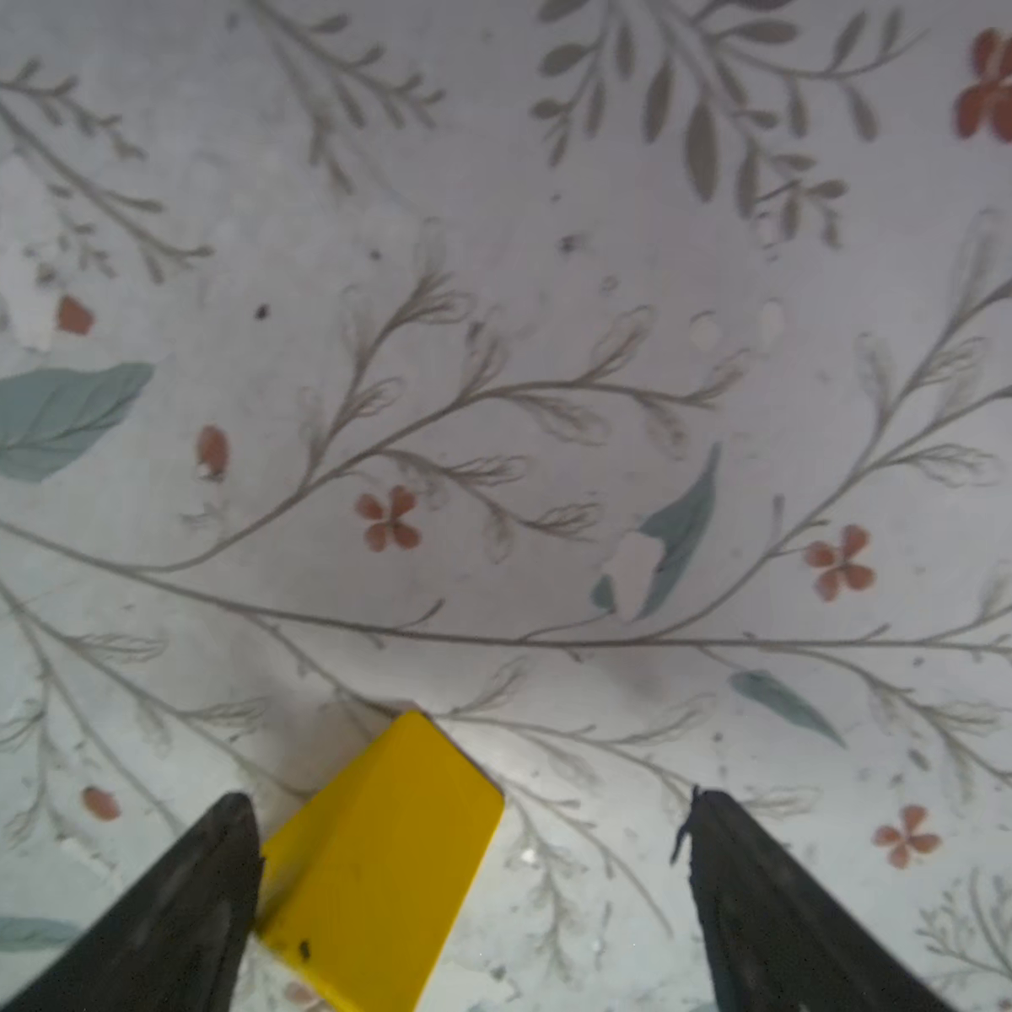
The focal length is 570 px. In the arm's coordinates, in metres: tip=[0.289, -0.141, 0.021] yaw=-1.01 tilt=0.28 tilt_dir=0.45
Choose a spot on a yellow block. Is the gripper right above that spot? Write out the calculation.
Yellow block: at (372, 858)
Going straight down, the gripper lands at: (471, 752)
Offset right in the picture ≈ -0.017 m
Offset up in the picture ≈ -0.007 m
Picture right, in the arm's axes = (cos(yaw), sin(yaw)) = (cos(-1.01), sin(-1.01)) = (0.532, -0.847)
Picture up, in the arm's axes = (-sin(yaw), cos(yaw)) = (0.847, 0.532)
Move = offset right × picture right + offset up × picture up = -0.017 × (0.532, -0.847) + (-0.007) × (0.847, 0.532) = (-0.015, 0.011) m
Target = tip + move = (0.289, -0.141) + (-0.015, 0.011) = (0.274, -0.130) m
Distance to move = √((-0.015)² + 0.011²) = 0.019 m
Lined up (within 0.02 m)? 0.019 < 0.02, so yes
